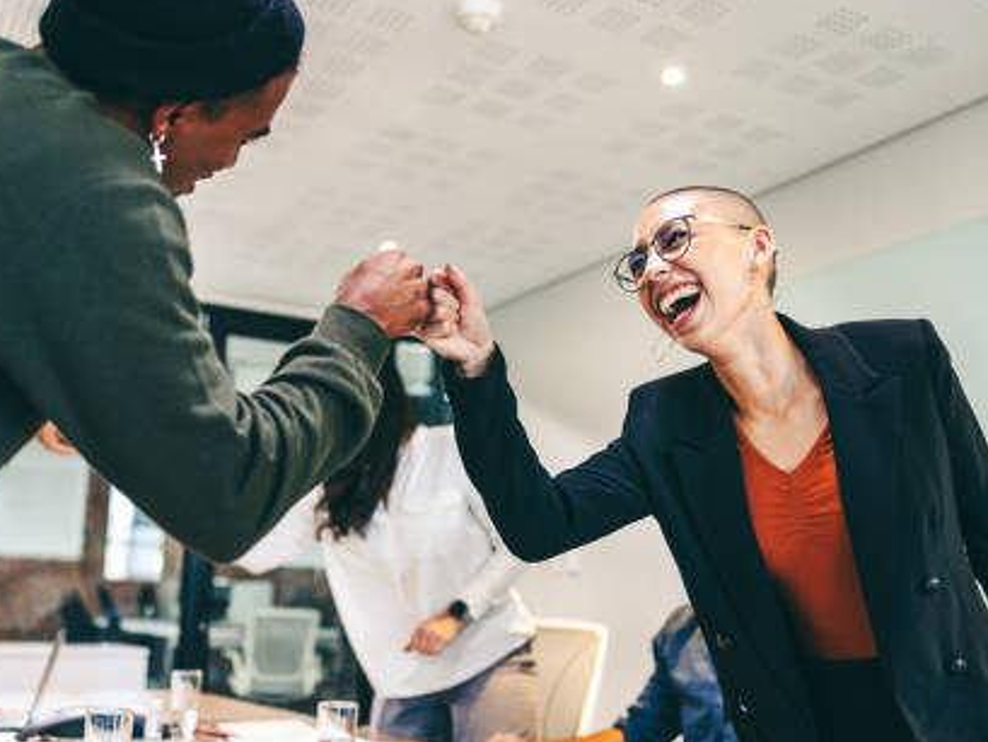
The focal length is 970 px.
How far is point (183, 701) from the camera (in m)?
1.953
